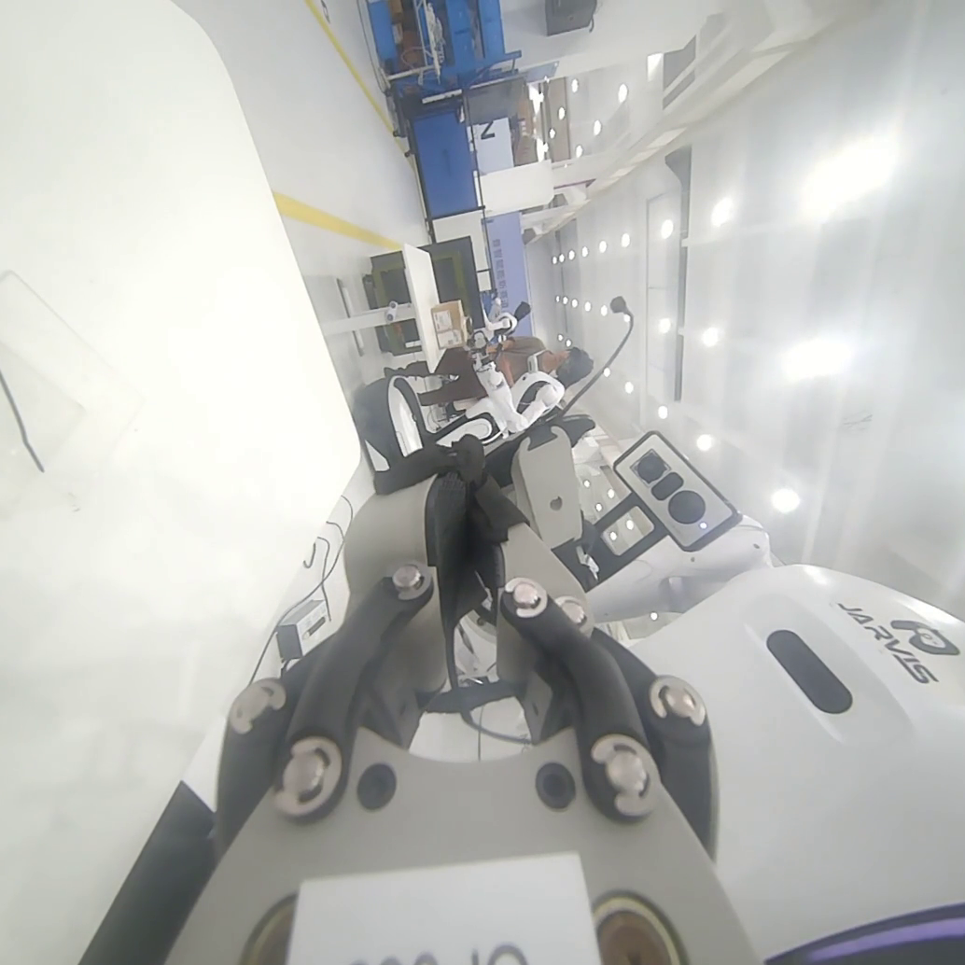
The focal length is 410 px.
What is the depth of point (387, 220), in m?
3.99
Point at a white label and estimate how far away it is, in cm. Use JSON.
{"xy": [510, 922], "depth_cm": 4.8}
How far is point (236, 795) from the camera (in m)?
0.07
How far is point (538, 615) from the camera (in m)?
0.09
